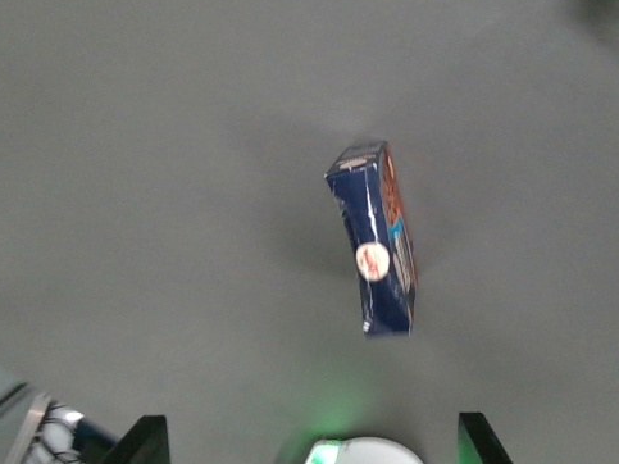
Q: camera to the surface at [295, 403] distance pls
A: It's 61.3 cm away.
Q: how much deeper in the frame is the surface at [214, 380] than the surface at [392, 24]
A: Looks like 18.1 cm.
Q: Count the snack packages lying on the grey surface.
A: One
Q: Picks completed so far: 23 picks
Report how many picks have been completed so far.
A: 23 picks have been completed so far.
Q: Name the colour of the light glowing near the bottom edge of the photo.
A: Green
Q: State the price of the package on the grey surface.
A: The photo can't tell me what the package costs.
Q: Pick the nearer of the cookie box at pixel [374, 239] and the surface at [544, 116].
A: It's the cookie box at pixel [374, 239].
